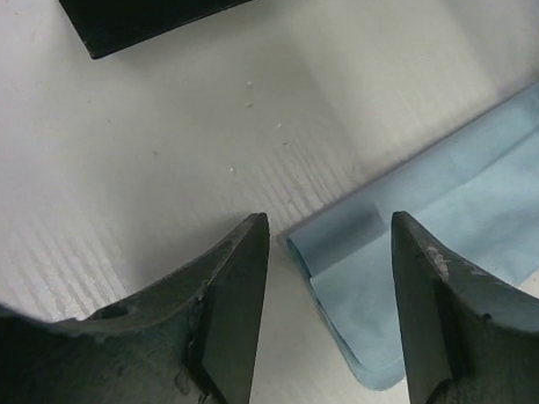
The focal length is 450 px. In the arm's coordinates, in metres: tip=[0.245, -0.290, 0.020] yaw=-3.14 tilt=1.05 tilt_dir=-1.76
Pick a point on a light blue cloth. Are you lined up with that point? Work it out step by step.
Light blue cloth: at (511, 188)
Going straight down, the gripper lands at: (321, 221)
Offset right in the picture ≈ 0.082 m
Offset up in the picture ≈ 0.014 m
Picture right, in the arm's axes = (cos(yaw), sin(yaw)) = (cos(-3.14), sin(-3.14)) = (-1.000, -0.002)
Picture up, in the arm's axes = (-sin(yaw), cos(yaw)) = (0.002, -1.000)
Move = offset right · picture right + offset up · picture up = 0.082 · (-1.000, -0.002) + 0.014 · (0.002, -1.000) = (-0.082, -0.014) m
Target = tip + move = (0.245, -0.290) + (-0.082, -0.014) = (0.163, -0.304) m
Distance to move = √((-0.082)² + (-0.014)²) = 0.083 m
Lined up (within 0.02 m)? 0.083 ≥ 0.02, so no
